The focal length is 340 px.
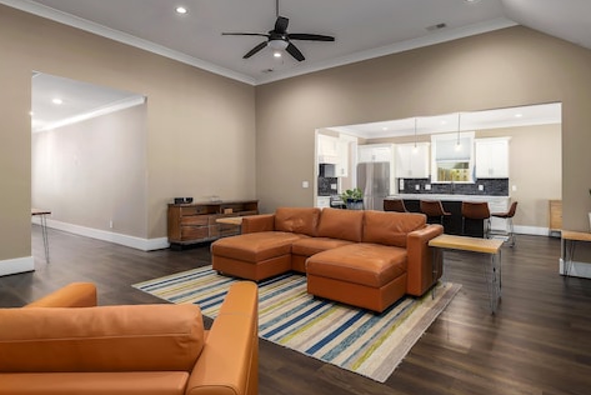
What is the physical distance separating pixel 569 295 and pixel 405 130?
21.8 ft

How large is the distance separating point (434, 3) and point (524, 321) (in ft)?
12.6

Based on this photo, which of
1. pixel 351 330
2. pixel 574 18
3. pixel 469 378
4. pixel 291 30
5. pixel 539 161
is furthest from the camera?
pixel 539 161

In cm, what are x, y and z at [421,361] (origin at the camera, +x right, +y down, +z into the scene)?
(86, 112, 240)

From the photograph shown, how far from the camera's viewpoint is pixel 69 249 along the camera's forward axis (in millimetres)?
6099

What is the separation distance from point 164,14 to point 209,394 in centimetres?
512

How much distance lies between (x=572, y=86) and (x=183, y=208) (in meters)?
5.98

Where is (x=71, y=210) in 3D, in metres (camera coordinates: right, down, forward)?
(-5.40, 0.30, 8.19)

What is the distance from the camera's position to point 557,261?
523 centimetres

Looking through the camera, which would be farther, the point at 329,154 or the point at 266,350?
the point at 329,154

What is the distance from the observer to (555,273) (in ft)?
15.1

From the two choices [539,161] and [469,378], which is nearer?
[469,378]

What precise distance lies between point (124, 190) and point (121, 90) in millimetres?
1949

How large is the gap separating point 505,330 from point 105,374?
118 inches

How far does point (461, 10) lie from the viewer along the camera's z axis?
4.54 metres

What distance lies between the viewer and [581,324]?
9.84ft

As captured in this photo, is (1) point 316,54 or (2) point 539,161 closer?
(1) point 316,54

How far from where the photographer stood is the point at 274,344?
2.65 meters

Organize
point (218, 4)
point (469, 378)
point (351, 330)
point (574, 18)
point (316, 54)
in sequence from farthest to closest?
point (316, 54), point (218, 4), point (574, 18), point (351, 330), point (469, 378)

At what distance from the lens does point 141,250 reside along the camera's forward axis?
602 cm

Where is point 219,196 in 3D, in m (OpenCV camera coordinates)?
(-1.58, -0.02, 7.06)

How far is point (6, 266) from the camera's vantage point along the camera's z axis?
173 inches

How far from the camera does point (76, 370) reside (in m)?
1.07
